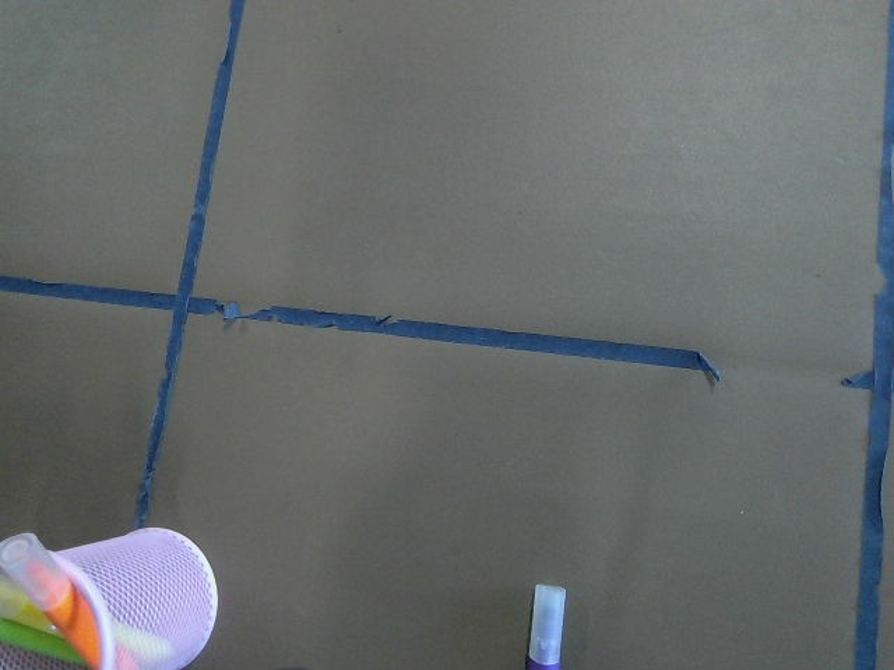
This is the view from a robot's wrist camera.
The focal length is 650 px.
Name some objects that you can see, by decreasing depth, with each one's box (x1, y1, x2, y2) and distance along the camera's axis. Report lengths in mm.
purple marker: [525, 585, 566, 670], 332 mm
white mesh pen holder: [0, 528, 218, 670], 323 mm
green marker: [0, 618, 85, 666], 283 mm
orange marker: [0, 533, 101, 670], 276 mm

